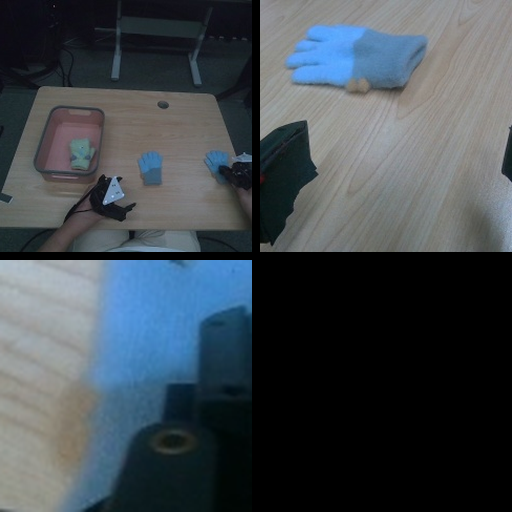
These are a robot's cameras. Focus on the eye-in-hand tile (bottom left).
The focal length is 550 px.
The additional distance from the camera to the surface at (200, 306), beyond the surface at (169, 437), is 2.4 cm.
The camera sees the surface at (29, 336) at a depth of 12.2 cm.
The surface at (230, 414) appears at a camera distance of 7.4 cm.
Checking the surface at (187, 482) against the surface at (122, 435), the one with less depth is the surface at (187, 482).
